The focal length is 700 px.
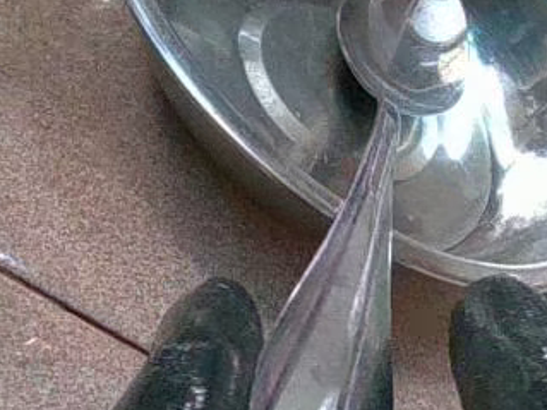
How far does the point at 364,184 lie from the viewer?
13.9 cm

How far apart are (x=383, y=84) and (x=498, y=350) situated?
0.102 metres

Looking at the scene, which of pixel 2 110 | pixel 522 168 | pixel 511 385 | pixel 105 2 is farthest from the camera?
pixel 522 168

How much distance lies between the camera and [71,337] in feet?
0.367

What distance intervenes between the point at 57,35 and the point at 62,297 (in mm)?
56

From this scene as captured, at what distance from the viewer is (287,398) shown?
0.088 metres

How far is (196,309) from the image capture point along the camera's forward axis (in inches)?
3.71

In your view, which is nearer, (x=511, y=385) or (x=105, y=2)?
(x=511, y=385)

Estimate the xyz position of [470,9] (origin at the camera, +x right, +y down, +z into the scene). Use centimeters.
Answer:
(5.7, -5.6, 20.4)

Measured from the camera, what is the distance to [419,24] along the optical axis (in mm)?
175

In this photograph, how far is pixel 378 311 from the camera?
111mm

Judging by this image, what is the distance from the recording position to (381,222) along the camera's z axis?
0.129m

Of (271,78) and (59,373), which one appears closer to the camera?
(59,373)

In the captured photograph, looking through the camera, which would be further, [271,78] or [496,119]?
[496,119]

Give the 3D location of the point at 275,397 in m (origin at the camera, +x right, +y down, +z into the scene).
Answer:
(0.000, 0.025, 0.088)

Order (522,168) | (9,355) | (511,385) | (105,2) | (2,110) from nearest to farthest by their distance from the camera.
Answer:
(511,385), (9,355), (2,110), (105,2), (522,168)

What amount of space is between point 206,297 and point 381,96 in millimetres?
91

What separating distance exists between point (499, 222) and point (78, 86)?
4.20 inches

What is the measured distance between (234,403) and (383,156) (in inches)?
3.45

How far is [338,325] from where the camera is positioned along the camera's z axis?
0.342 ft

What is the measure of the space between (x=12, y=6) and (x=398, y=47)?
8.9 centimetres

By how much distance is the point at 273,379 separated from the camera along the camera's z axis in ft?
0.294

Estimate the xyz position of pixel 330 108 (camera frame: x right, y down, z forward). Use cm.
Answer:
(1.4, -2.3, 17.0)
